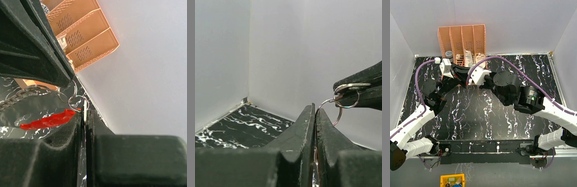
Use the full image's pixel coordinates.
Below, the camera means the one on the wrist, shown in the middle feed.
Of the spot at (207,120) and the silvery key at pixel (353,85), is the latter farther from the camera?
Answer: no
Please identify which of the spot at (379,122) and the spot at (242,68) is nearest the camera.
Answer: spot at (379,122)
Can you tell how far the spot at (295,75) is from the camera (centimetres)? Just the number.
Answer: 85.8
